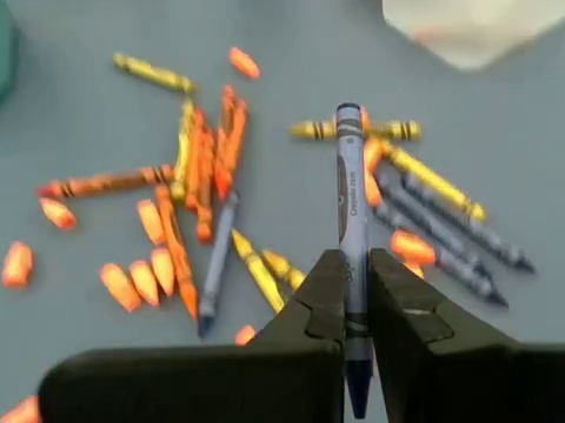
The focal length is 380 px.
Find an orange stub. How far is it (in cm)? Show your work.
Pixel: (18, 262)
Edge pixels: (11, 287), (23, 244)
Size in pixels = √((23 - 11)² + (287 - 244)²) = 45 px
Actual size ≈ 2.6 cm
Depth = focal length · actual size / size in pixels = 380 · 2.6 / 45 = 22.0 cm
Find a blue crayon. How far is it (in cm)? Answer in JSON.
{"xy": [211, 288], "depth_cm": 20.6}
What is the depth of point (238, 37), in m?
0.349
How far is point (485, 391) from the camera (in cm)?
4.5
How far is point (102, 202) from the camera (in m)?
0.250
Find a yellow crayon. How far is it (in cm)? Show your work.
Pixel: (405, 162)
Edge pixels: (382, 145), (484, 218)
Size in pixels = √((484 - 382)² + (218 - 145)²) = 125 px
Actual size ≈ 8.1 cm
Depth = focal length · actual size / size in pixels = 380 · 8.1 / 125 = 24.6 cm
